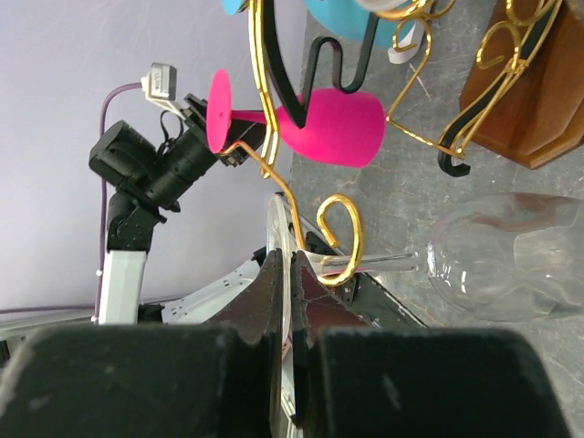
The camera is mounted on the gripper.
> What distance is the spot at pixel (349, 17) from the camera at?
12.2 inches
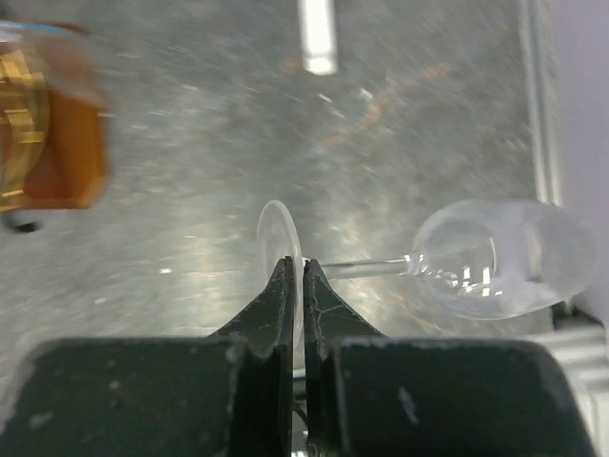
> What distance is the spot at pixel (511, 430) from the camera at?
1.2 inches
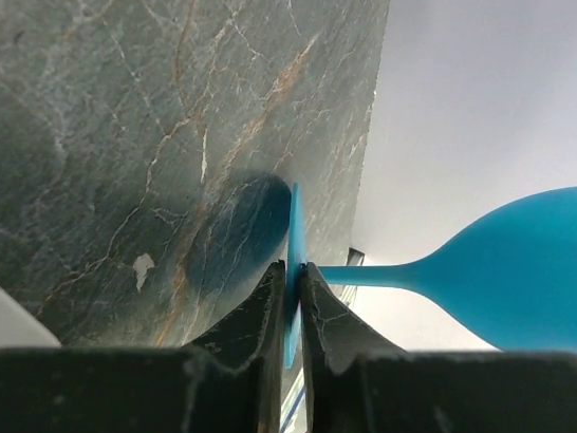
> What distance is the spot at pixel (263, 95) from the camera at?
5.1 inches
